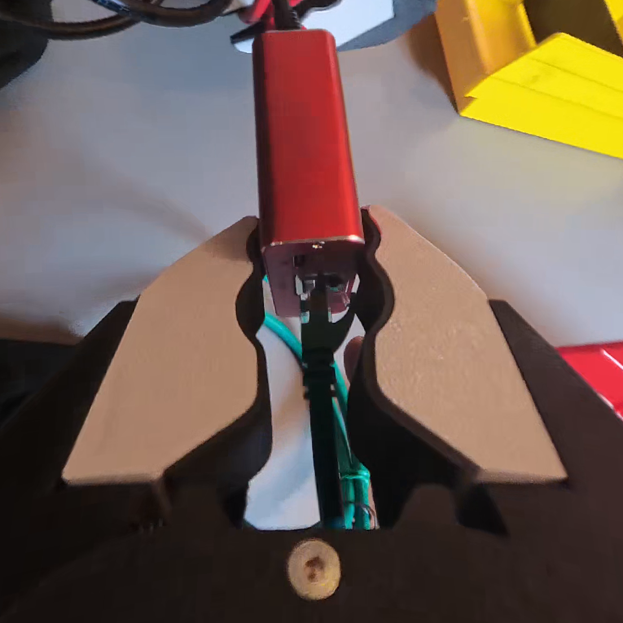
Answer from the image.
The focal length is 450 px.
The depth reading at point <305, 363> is 4.7 inches.
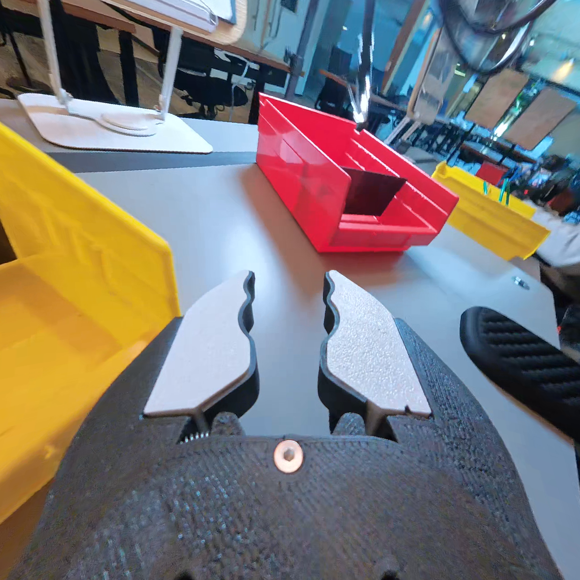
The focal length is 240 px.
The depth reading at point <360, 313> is 3.8 inches.
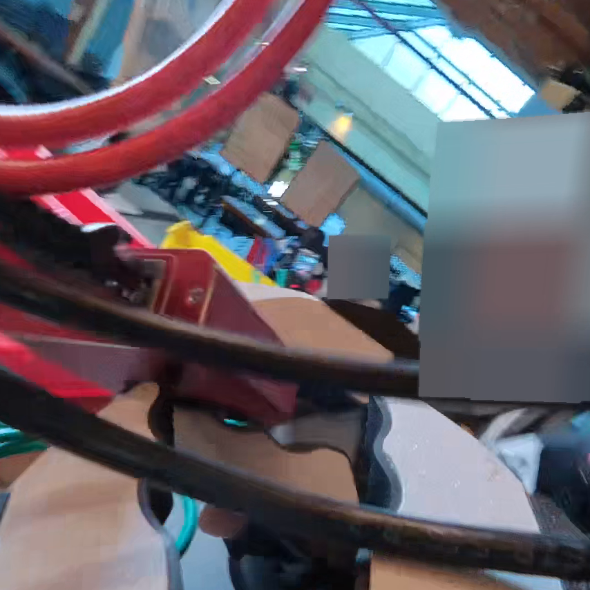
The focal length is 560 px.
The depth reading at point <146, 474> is 2.9 inches.
